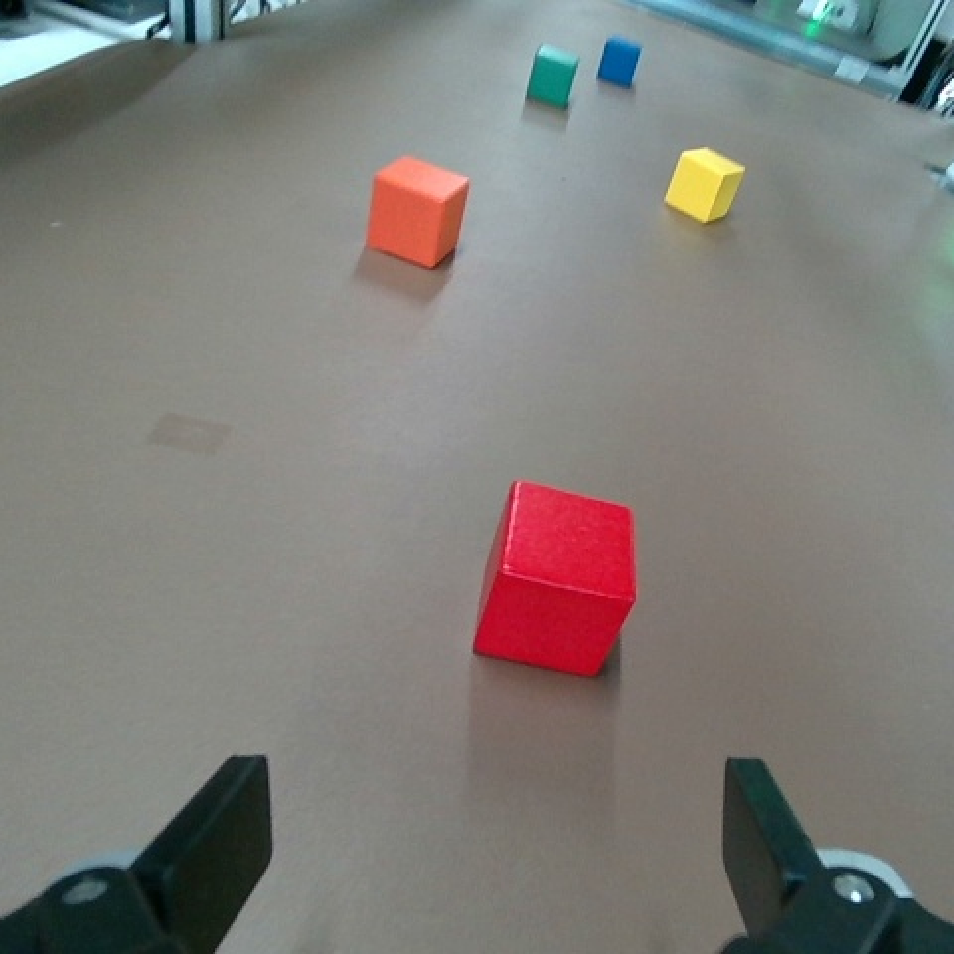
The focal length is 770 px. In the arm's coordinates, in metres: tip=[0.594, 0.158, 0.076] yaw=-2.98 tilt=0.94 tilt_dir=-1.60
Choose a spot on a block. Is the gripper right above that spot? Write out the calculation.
Block: at (561, 577)
Going straight down, the gripper lands at: (441, 914)
Offset right in the picture ≈ 0.028 m
Offset up in the picture ≈ 0.096 m
Picture right, in the arm's axes = (cos(yaw), sin(yaw)) = (cos(-2.98), sin(-2.98)) = (-0.987, -0.161)
Picture up, in the arm's axes = (-sin(yaw), cos(yaw)) = (0.161, -0.987)
Move = offset right · picture right + offset up · picture up = 0.028 · (-0.987, -0.161) + 0.096 · (0.161, -0.987) = (-0.012, -0.099) m
Target = tip + move = (0.594, 0.158) + (-0.012, -0.099) = (0.582, 0.059) m
Distance to move = √((-0.012)² + (-0.099)²) = 0.100 m
Lined up (within 0.02 m)? 0.100 ≥ 0.02, so no
